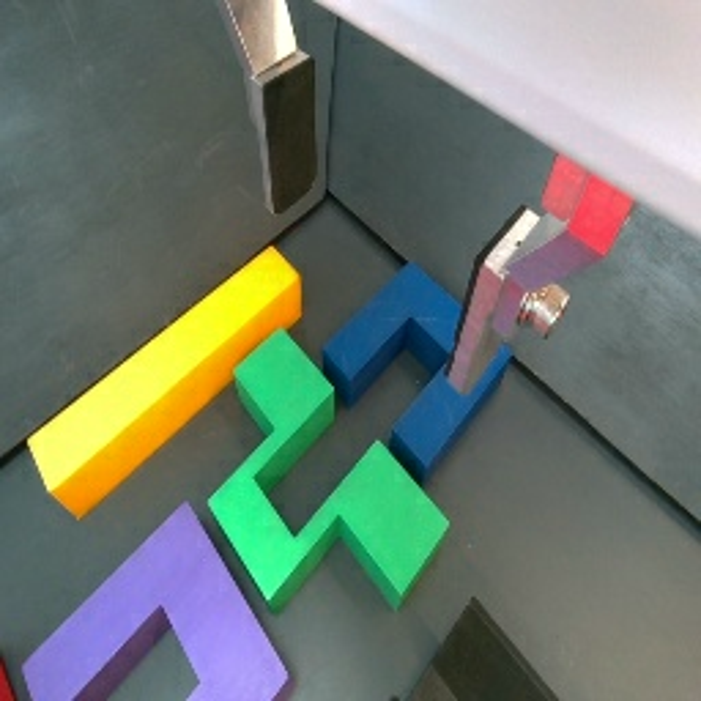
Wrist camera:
> I need to know which is nearer the camera, the surface at (562, 236) or the surface at (595, 554).
the surface at (562, 236)
> What's nearer the camera in this picture, the surface at (149, 69) or the surface at (362, 469)?
the surface at (362, 469)
> i need the depth for the surface at (647, 346)
approx. 29.6 centimetres
> Camera-to-surface at (69, 423) range?
approx. 27.9 centimetres
> Now find how far the surface at (595, 554) is from the surface at (562, 236).
approx. 24.9 centimetres
> Range to the surface at (234, 190)?
approx. 37.9 centimetres
> What's the length of the vector from the surface at (647, 346) to the surface at (149, 69)?
approx. 40.4 centimetres
